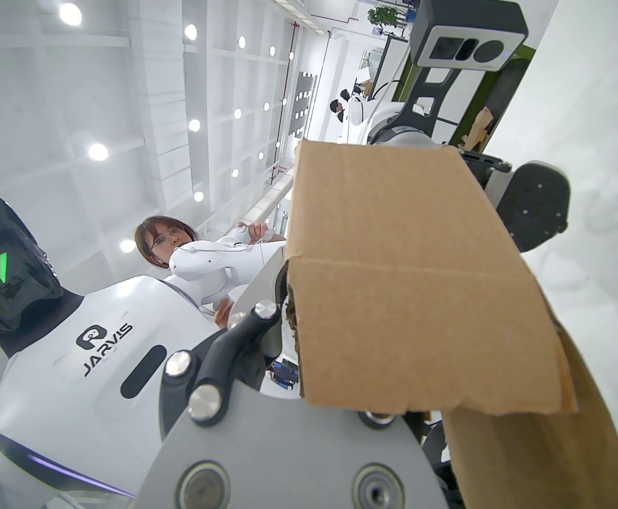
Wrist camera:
Q1. Estimate the camera's range to the spot at pixel <298, 121>.
A1. 7.00 meters.

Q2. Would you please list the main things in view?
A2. Cardboard box, robot parts, people, ceiling lights, plant

Q3. Tell me how far into the scene the spot at pixel <303, 97> sits, measured from the camera.
A3. 6.71 meters.

Q4. Out of the spot at pixel <492, 192> and the carton @ <411, 288>, which is closer in?
A4. The carton @ <411, 288>.

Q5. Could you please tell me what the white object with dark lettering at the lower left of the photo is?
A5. It is the white body of a robot, marked with the word JARVIS.

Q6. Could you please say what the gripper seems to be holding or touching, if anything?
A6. A brown cardboard box

